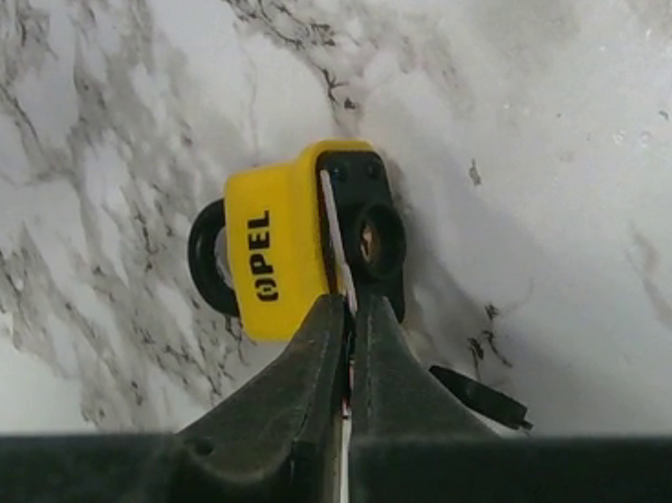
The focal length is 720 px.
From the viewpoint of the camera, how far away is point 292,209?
16.5 cm

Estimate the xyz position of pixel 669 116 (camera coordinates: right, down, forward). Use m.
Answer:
(0.070, -0.028, 0.145)

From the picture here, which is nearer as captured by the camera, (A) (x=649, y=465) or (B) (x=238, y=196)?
(A) (x=649, y=465)

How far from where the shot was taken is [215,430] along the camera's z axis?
0.082 m

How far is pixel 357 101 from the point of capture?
189 millimetres

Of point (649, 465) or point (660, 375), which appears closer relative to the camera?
point (649, 465)

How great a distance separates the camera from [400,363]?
105 mm

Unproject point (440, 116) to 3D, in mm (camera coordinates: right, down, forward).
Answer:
(26, -34, 175)

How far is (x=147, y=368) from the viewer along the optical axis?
0.800 ft

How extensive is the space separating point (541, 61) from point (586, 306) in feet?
0.186

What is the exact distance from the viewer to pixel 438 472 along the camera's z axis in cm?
3.5

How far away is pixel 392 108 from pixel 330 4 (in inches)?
1.39

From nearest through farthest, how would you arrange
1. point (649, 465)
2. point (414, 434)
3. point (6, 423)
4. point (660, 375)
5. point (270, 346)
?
point (649, 465), point (414, 434), point (660, 375), point (270, 346), point (6, 423)

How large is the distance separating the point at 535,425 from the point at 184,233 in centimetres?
12.3

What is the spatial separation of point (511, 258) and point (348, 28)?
0.075 m

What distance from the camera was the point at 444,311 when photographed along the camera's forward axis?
179 millimetres

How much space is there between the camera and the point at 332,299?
14.2cm

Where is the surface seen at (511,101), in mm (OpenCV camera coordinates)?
(41, -35, 165)

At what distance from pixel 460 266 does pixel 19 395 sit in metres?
0.198

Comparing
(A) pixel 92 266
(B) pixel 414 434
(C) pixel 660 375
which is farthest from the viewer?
(A) pixel 92 266

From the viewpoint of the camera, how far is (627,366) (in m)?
0.154

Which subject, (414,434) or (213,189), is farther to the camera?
(213,189)
